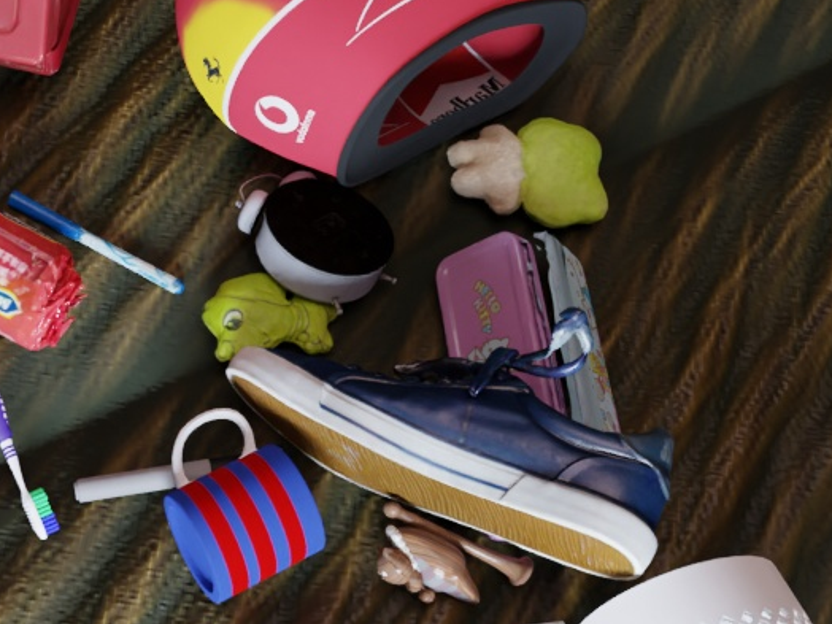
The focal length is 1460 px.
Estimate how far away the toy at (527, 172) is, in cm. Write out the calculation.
Edges: (446, 156), (602, 156)
Actual span ~ 11.6 cm
Apparent span = 602 - 446 = 156 px
Distance from the camera = focal length * actual span / apparent span = 1460 * 11.6 / 156 = 108.6 cm
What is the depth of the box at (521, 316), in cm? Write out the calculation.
Edges: (545, 231), (545, 403)
Actual span ~ 11.9 cm
Apparent span = 403 - 231 = 172 px
Distance from the camera = focal length * actual span / apparent span = 1460 * 11.9 / 172 = 101.0 cm
